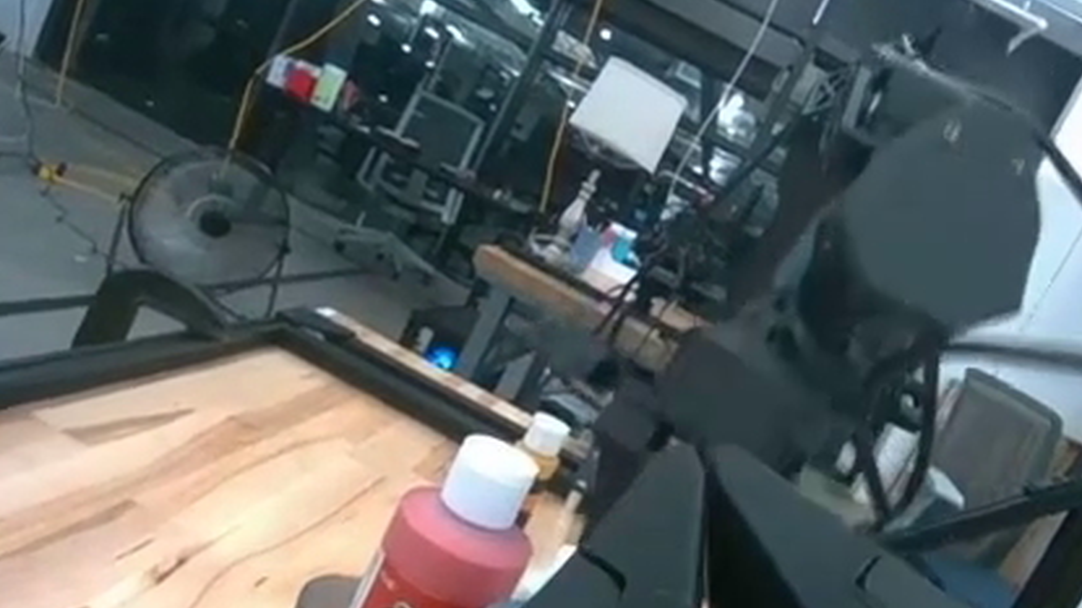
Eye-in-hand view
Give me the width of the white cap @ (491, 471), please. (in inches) 1.1 inches.
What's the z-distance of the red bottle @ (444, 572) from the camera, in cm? 26.2 centimeters.
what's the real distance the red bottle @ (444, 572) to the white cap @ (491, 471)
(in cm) 3.5 centimeters.
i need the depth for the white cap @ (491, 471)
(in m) 0.277 meters.
